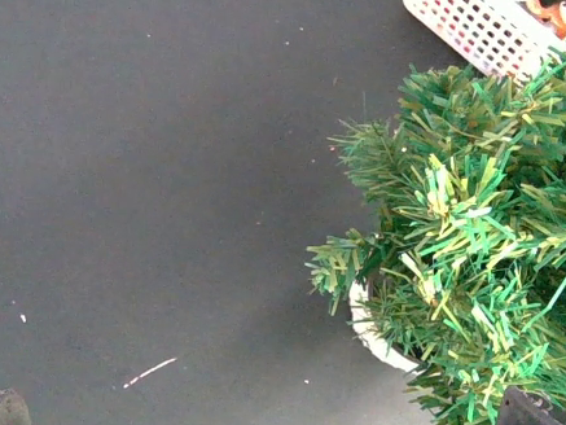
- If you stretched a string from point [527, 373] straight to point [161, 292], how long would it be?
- 10.8 inches
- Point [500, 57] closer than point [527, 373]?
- no
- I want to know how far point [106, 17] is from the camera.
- 17.9 inches
